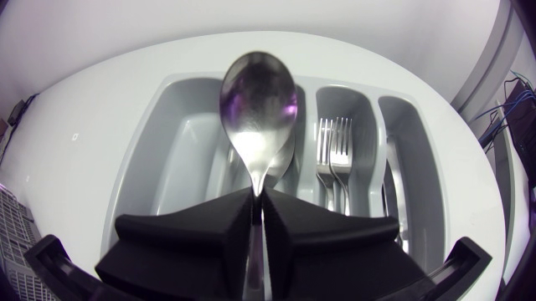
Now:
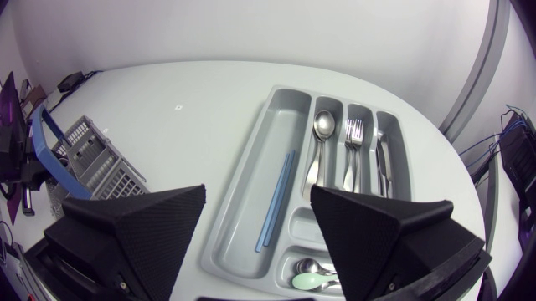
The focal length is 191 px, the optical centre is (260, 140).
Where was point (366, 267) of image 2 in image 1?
on the gripper
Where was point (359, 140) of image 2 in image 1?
[346, 161]
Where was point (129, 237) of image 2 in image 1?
on the gripper
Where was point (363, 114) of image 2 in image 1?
[351, 106]
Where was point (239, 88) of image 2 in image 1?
[143, 87]
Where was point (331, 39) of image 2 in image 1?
out of view
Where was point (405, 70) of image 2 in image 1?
[396, 25]
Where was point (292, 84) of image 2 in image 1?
[222, 62]
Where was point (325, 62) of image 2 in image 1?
[277, 21]
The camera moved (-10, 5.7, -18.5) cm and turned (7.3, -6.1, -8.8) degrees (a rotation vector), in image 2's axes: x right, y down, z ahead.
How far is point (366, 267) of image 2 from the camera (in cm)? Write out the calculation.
In image 1: it moves with the camera, so can't triangulate
Estimated depth ≈ 5.4 cm
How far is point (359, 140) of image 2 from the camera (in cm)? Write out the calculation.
In image 1: (346, 161)
Lens distortion: too large to triangulate
Estimated depth ≈ 34.4 cm
